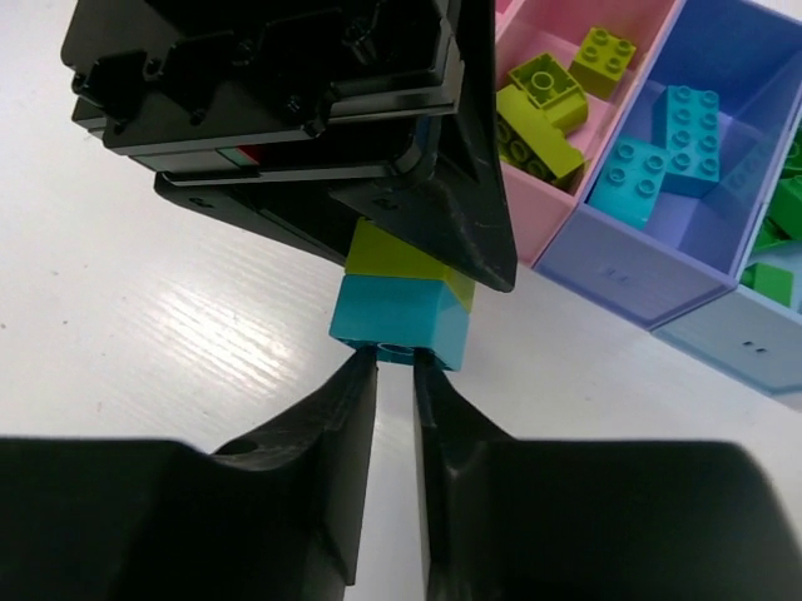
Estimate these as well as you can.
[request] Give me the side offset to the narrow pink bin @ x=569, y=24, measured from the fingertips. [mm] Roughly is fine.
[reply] right by 109 mm
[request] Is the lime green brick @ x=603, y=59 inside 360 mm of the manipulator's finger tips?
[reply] yes
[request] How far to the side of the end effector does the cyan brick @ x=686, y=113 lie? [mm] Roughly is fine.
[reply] right by 170 mm
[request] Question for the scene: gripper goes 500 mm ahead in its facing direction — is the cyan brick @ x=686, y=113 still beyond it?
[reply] no
